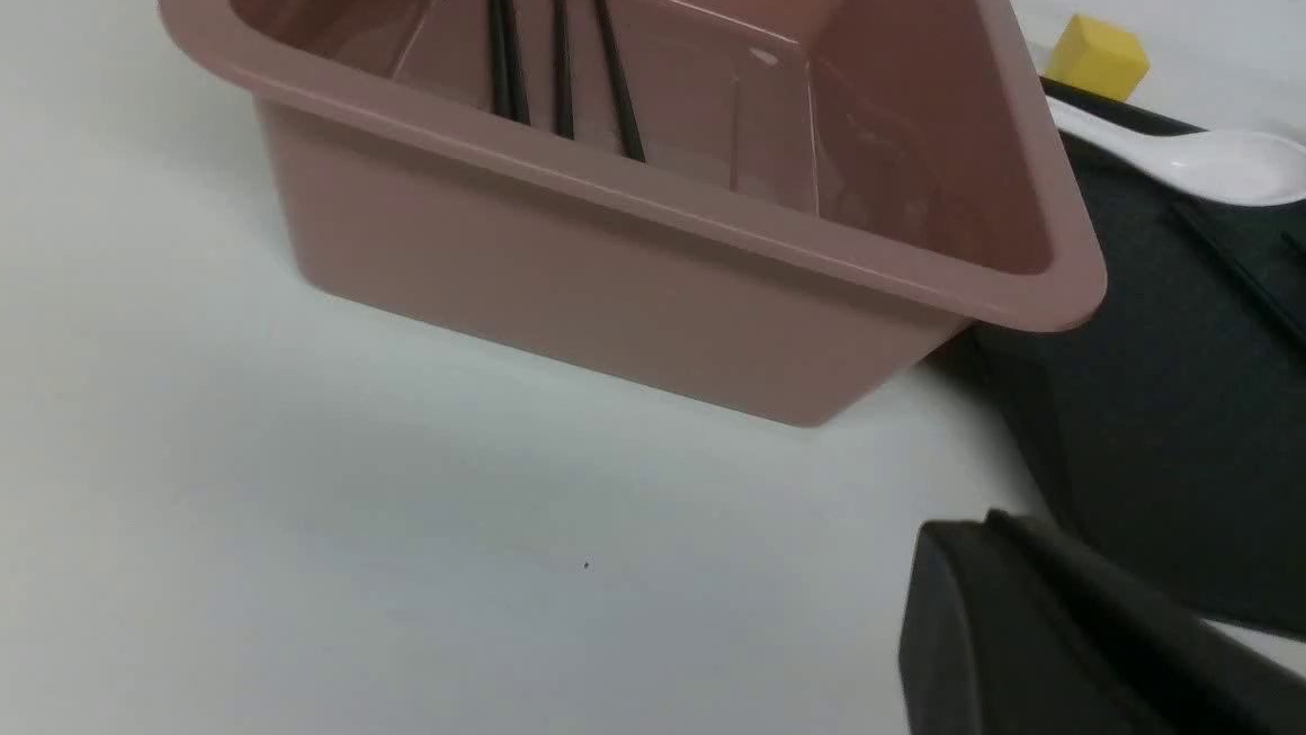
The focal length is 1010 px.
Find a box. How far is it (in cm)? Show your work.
Pixel: (597, 297)
Opposite edges: (275, 175), (1073, 175)
Span in pixels = 1073 - 275 = 798 px
Real span ~ 20.1 cm
Depth = focal length * real span / span in pixels = 1010 * 20.1 / 798 = 25.4 cm
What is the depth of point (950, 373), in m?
0.340
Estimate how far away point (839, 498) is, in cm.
28.6
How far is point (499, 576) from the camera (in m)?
0.239
